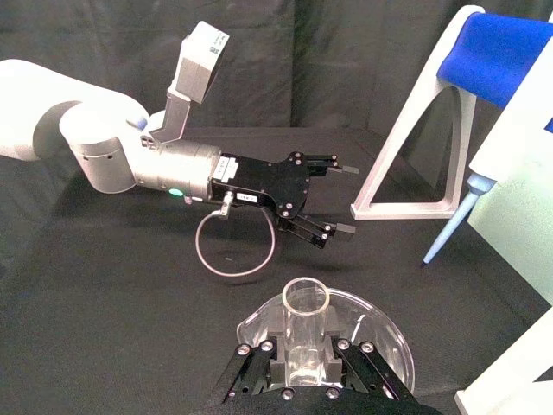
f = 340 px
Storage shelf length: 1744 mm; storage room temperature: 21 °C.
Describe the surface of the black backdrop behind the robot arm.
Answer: It is dark fabric with visible creases and folds.
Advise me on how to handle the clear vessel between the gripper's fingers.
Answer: Grip it gently and keep it upright, as it may be fragile.
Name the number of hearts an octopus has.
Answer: Three hearts
At what distance from the camera does the spot at (66, 250) appear?
Answer: Around 40.6cm.
Does the test tube located at (307, 324) or the spot at (95, 272) sit farther from the camera?
Answer: The spot at (95, 272).
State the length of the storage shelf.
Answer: The storage shelf is 1744 mm long.
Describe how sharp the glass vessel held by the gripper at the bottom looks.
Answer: Fairly sharp
